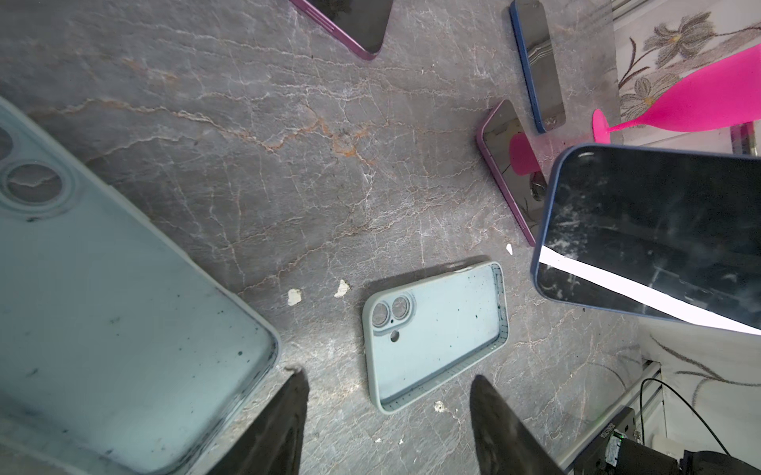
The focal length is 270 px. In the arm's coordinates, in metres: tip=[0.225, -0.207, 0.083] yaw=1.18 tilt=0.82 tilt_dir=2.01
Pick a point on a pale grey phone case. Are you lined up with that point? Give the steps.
Pale grey phone case: at (434, 323)
Spot straight below the gripper: (310, 339)
Offset right in the picture ≈ 0.098 m
Offset up in the picture ≈ -0.003 m
Picture right, in the arm's axes = (cos(yaw), sin(yaw)) = (cos(1.18), sin(1.18)) = (0.381, 0.925)
Picture up, in the arm's axes = (-sin(yaw), cos(yaw)) = (-0.925, 0.381)
Move = offset right * picture right + offset up * picture up = 0.098 * (0.381, 0.925) + (-0.003) * (-0.925, 0.381) = (0.040, 0.090) m
Goal = tip + move = (0.225, -0.207) + (0.040, 0.090) = (0.265, -0.117) m
Length of the move = sqrt(0.040^2 + 0.090^2) = 0.098 m
Lined up (within 0.02 m)? 0.098 >= 0.02, so no
